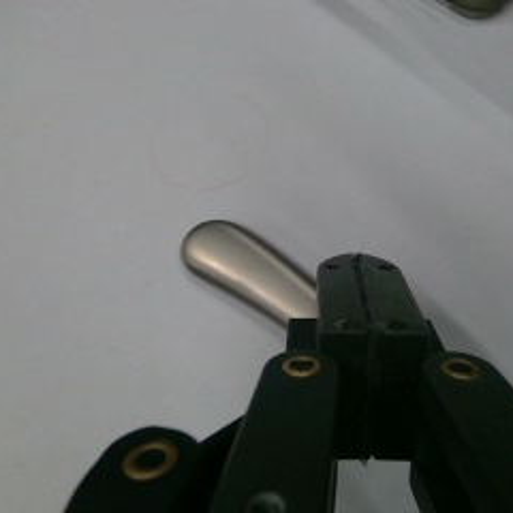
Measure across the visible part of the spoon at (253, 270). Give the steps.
Physical span ≈ 1.7 cm
Opposite edges: (238, 296), (269, 245)
Span in pixels = √((269 - 238)² + (296 - 245)²) = 60 px
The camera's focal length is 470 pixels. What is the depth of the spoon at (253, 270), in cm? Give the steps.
Depth = focal length · physical span / span in pixels = 470 · 1.7 / 60 = 13.3 cm
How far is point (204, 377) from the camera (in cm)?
11.9
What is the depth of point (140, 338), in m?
0.12
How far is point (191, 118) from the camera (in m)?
0.15
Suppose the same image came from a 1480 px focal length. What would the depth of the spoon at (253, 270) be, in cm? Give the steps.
Depth = focal length · physical span / span in pixels = 1480 · 1.7 / 60 = 41.9 cm
